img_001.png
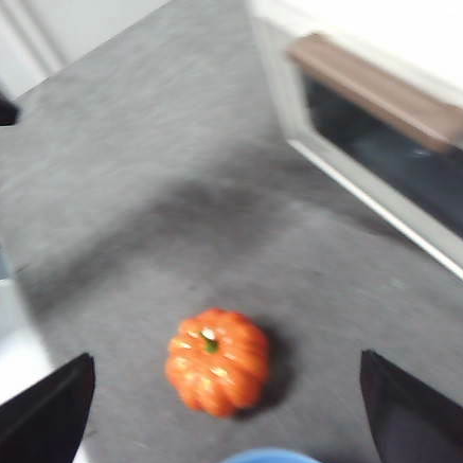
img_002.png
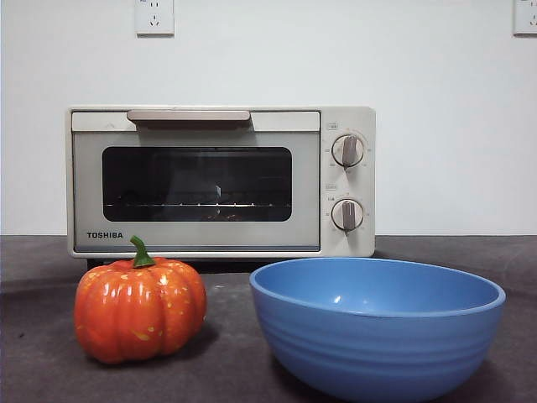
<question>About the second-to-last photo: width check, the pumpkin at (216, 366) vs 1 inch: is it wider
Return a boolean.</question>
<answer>true</answer>
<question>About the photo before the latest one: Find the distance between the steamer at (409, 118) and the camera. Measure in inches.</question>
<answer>~10.1 inches</answer>
